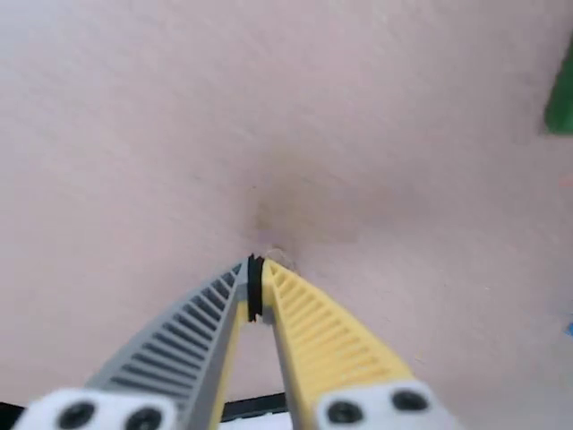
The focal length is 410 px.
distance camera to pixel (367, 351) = 87 millimeters
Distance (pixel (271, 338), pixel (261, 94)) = 100 millimeters
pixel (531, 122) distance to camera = 99 millimeters
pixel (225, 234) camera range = 117 millimeters
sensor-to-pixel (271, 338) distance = 156 millimeters
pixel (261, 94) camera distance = 90 millimeters
